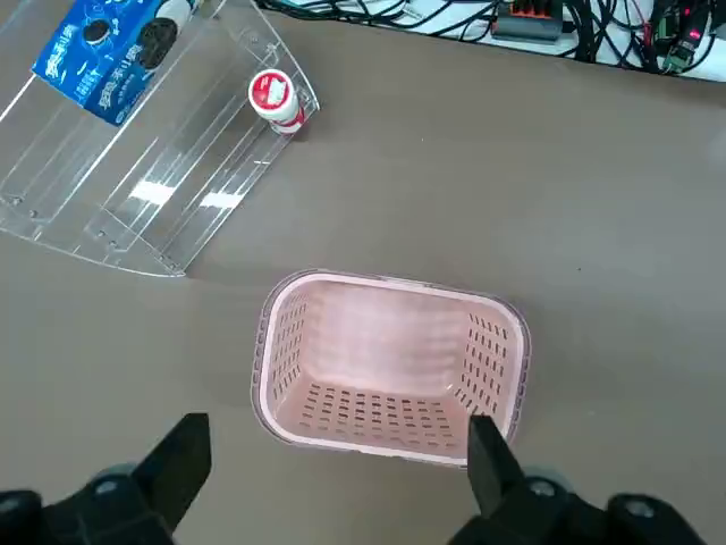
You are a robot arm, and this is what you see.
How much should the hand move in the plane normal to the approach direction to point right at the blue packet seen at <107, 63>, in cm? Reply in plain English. The sideways and vertical offset from the gripper's axis to the blue packet seen at <107, 63> is 22.0 centimetres left and 20.8 centimetres up.
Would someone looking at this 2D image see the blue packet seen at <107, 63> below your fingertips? No.
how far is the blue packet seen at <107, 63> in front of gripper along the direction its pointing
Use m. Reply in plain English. The gripper's remaining advance to be level with the blue packet seen at <107, 63> is 0.247 metres.
